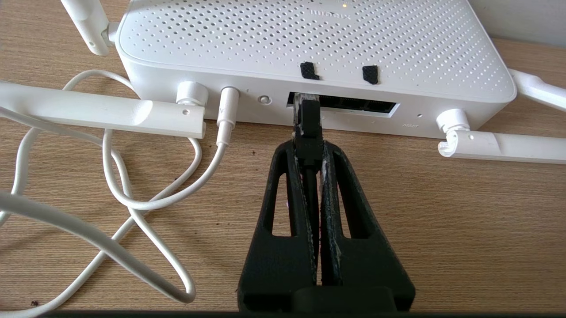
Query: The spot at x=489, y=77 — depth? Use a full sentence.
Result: The camera is separated from the spot at x=489, y=77 by 148 millimeters.
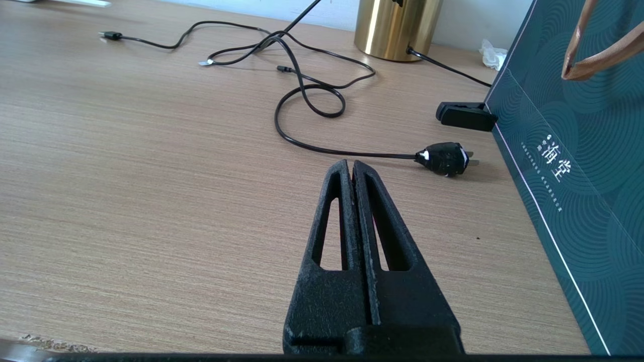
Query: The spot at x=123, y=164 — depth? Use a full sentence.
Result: The camera is separated from the spot at x=123, y=164 by 273 millimeters.
